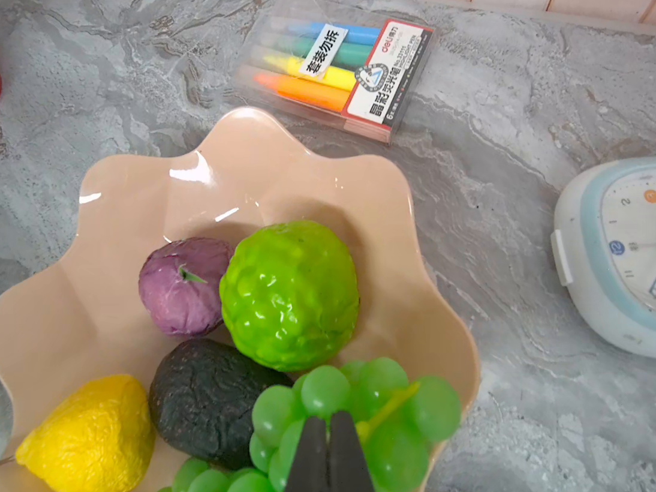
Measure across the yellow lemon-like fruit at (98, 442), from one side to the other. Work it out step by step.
Real size ≈ 5.2 cm
Edges: (61, 404), (138, 483)
Apparent size = √((138 − 61)² + (483 − 404)²) = 110 px
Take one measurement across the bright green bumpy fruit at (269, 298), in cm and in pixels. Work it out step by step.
Real size ≈ 6.8 cm
Edges: (222, 305), (357, 287)
Apparent size = √((357 − 222)² + (305 − 287)²) = 136 px
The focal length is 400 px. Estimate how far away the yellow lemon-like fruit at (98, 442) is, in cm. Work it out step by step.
Distance from the camera = focal length × real size / apparent size = 400 × 5.2 / 110 = 18.9 cm
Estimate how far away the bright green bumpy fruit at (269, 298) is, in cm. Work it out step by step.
Distance from the camera = focal length × real size / apparent size = 400 × 6.8 / 136 = 20.0 cm
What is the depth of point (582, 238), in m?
0.22
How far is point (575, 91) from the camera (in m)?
0.29
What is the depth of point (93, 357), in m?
0.24
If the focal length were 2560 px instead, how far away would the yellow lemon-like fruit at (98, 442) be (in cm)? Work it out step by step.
Distance from the camera = focal length × real size / apparent size = 2560 × 5.2 / 110 = 121.0 cm
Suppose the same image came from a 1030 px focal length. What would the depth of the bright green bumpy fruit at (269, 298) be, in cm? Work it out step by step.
Distance from the camera = focal length × real size / apparent size = 1030 × 6.8 / 136 = 51.5 cm
